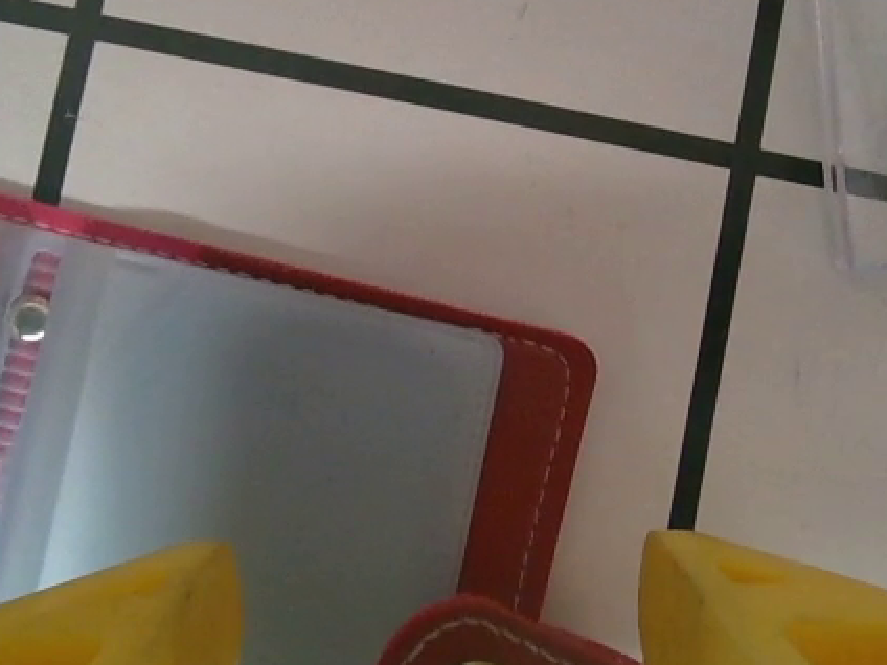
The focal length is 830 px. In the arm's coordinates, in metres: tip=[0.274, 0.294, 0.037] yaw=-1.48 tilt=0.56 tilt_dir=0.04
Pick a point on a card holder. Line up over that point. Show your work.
Card holder: at (530, 448)
Where the gripper would land: (431, 535)
Error right in the image ≈ 0.015 m
Error up in the image ≈ 0.012 m
Image right, in the arm's axes = (cos(yaw), sin(yaw)) = (cos(-1.48), sin(-1.48)) = (0.091, -0.996)
Image up, in the arm's axes = (-sin(yaw), cos(yaw)) = (0.996, 0.091)
Move = error right * image right + error up * image up = 0.015 * (0.091, -0.996) + 0.012 * (0.996, 0.091) = (0.013, -0.014) m
Target = tip + move = (0.274, 0.294) + (0.013, -0.014) = (0.287, 0.280) m
Distance to move = sqrt(0.013^2 + (-0.014)^2) = 0.019 m
Lined up already (within 0.02 m)? 0.019 < 0.02, so yes
